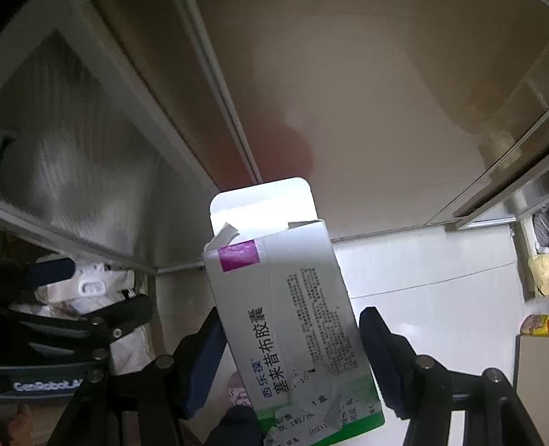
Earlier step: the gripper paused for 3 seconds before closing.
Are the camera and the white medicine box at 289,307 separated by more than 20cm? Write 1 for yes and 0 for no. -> 0
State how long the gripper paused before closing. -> The gripper paused for 3 seconds.
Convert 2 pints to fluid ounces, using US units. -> 32 US fluid ounces
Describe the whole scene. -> A black gripper holds an open printed carton in front of a smooth, shiny brownish panel with metal framing. Below the panel is a white surface, and some assorted items are partly visible at the left and right edges.
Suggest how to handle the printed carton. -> Grip its sides gently without crushing it.
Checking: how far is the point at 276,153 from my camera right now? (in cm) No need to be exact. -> 25cm.
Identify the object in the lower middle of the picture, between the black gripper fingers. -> It is a white carton with printed text, a purple patch near the top and a green band at the bottom.
